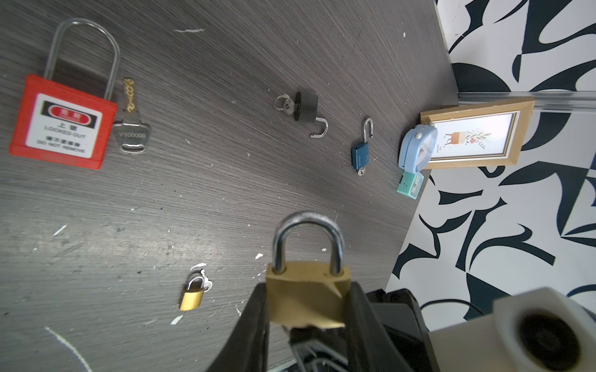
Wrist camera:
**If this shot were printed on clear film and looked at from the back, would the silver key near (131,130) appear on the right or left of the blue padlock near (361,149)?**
right

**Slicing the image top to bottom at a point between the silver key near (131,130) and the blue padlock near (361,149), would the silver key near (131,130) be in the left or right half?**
left

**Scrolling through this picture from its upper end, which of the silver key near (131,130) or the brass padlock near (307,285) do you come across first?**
the silver key

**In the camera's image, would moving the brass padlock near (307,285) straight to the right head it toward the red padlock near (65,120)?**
no

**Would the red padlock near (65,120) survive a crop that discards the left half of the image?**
no

